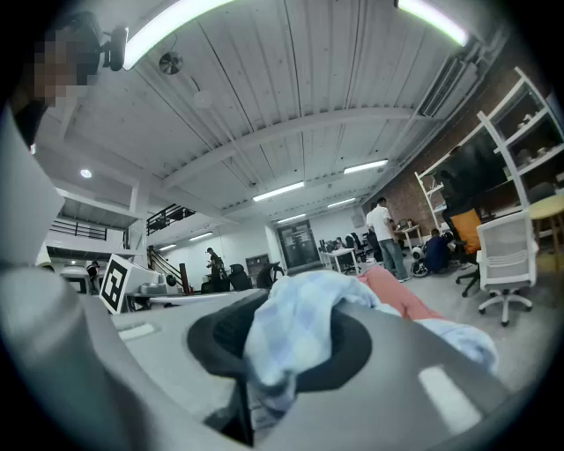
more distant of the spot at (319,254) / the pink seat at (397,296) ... the spot at (319,254)
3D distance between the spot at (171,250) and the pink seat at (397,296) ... 6.35 m
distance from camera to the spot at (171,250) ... 4.33 m
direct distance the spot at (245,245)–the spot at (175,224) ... 2.61 m
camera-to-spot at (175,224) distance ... 3.90 m
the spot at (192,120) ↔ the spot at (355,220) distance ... 5.44 m
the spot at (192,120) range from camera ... 1.25 m
